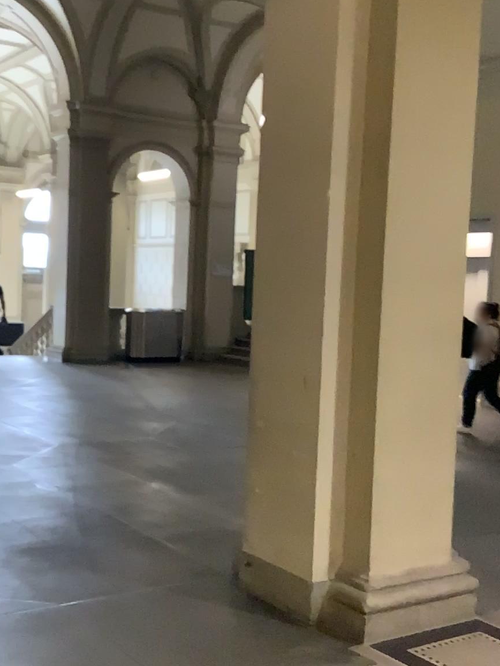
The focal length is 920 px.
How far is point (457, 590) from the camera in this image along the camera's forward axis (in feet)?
15.0

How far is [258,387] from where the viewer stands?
15.6 feet

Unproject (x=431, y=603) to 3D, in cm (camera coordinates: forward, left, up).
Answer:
(448, -87, -129)

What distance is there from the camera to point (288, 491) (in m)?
4.61

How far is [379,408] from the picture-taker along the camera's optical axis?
435 cm

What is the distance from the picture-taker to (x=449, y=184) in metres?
4.46

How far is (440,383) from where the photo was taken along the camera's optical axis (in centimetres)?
446

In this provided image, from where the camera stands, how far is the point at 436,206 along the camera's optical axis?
440 centimetres

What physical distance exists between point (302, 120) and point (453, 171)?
0.76 meters

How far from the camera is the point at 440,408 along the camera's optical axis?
447cm

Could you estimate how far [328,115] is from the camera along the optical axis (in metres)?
4.30

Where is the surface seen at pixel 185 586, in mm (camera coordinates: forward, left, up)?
(4782, 336, -1317)

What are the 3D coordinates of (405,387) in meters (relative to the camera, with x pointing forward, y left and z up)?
(4.38, -0.73, -0.26)
